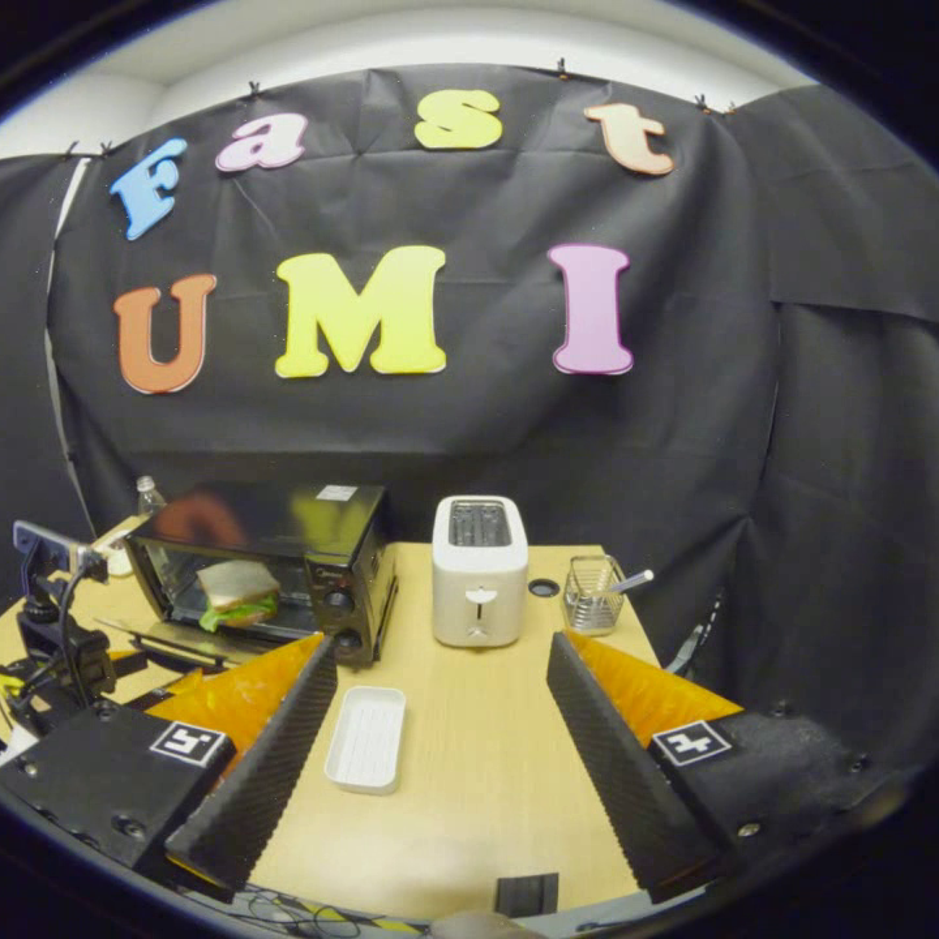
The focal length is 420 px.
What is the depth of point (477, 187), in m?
0.62
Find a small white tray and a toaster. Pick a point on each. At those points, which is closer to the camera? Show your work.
Small white tray: pixel (363, 754), depth ≈ 33.9 cm
Toaster: pixel (479, 545), depth ≈ 50.5 cm
Compare the depths: 33.9 < 50.5
Closer: small white tray
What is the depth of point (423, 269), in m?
0.70
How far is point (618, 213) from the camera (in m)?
0.60
